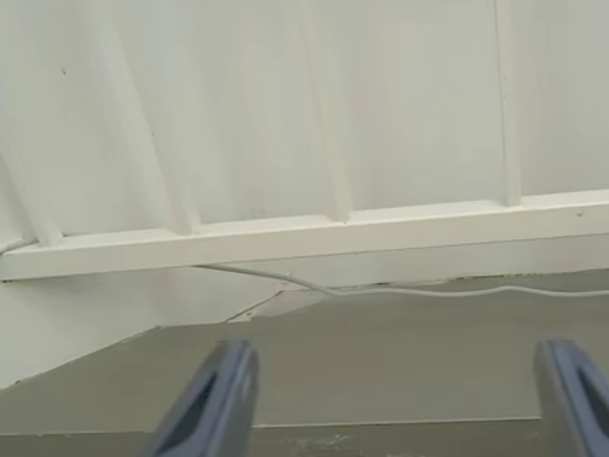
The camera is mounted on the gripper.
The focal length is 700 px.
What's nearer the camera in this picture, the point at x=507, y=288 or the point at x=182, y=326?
The point at x=507, y=288
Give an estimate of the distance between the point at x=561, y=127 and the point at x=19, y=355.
About 815 mm
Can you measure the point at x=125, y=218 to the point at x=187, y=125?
About 157 mm
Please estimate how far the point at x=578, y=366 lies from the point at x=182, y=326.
About 996 mm
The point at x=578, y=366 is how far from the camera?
About 95 mm
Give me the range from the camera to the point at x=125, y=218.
About 1014 mm
